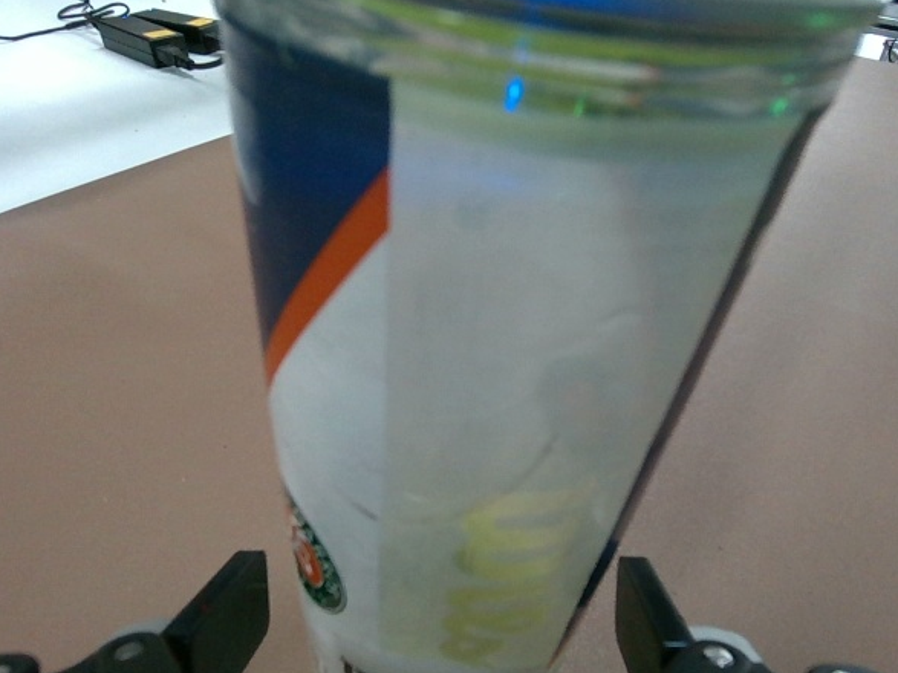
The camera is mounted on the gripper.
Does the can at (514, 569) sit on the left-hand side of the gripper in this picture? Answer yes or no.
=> No.
